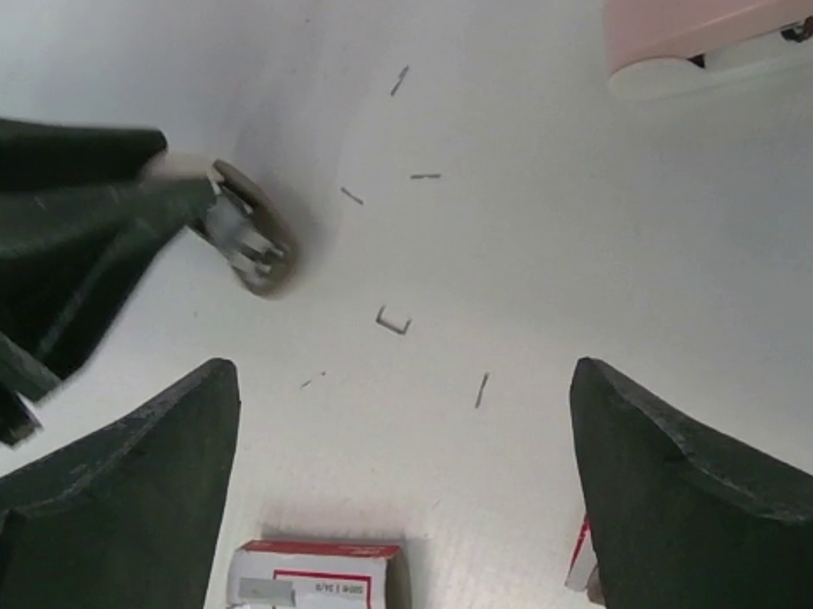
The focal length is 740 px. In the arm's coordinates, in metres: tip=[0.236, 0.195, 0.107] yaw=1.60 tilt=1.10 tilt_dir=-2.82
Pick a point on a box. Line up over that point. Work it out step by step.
Box: at (317, 592)
Spot straight below the gripper: (565, 376)
Gap right in the picture ~ -0.083 m
Gap up in the picture ~ -0.074 m
Picture right, in the arm's axes = (cos(yaw), sin(yaw)) = (cos(1.60), sin(1.60)) = (-0.029, 1.000)
Picture up, in the arm's axes = (-sin(yaw), cos(yaw)) = (-1.000, -0.029)
Move = gap right * picture right + gap up * picture up = -0.083 * (-0.029, 1.000) + (-0.074) * (-1.000, -0.029) = (0.076, -0.081) m
New position = tip + move = (0.236, 0.195) + (0.076, -0.081) = (0.312, 0.114) m
Length of the move = sqrt(0.076**2 + (-0.081)**2) = 0.111 m
Lined up before the move (within 0.02 m)? 0.111 >= 0.02, so no
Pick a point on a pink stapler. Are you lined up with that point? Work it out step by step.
Pink stapler: at (727, 19)
Spot straight below the gripper: (565, 376)
Gap right in the picture ~ 0.058 m
Gap up in the picture ~ 0.093 m
Picture right, in the arm's axes = (cos(yaw), sin(yaw)) = (cos(1.60), sin(1.60)) = (-0.029, 1.000)
Picture up, in the arm's axes = (-sin(yaw), cos(yaw)) = (-1.000, -0.029)
Move = gap right * picture right + gap up * picture up = 0.058 * (-0.029, 1.000) + 0.093 * (-1.000, -0.029) = (-0.095, 0.055) m
New position = tip + move = (0.236, 0.195) + (-0.095, 0.055) = (0.141, 0.250) m
Length of the move = sqrt((-0.095)**2 + 0.055**2) = 0.110 m
Lined up (within 0.02 m)? 0.110 >= 0.02, so no
